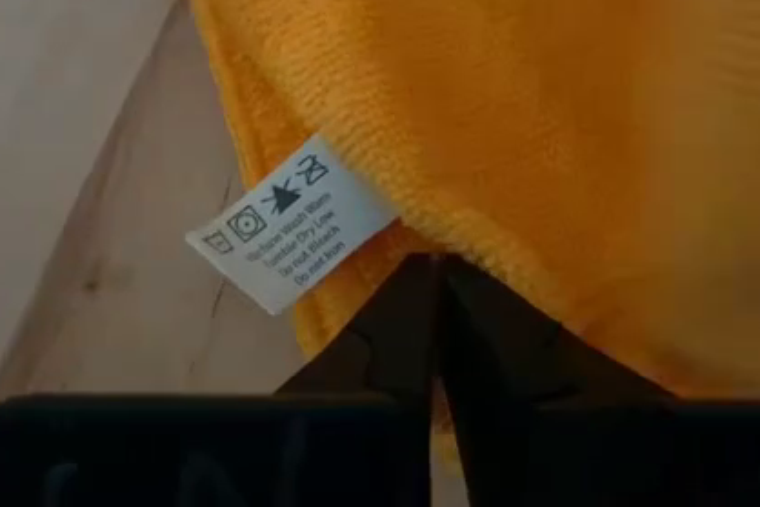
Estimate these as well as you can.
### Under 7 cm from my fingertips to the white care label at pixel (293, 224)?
Yes

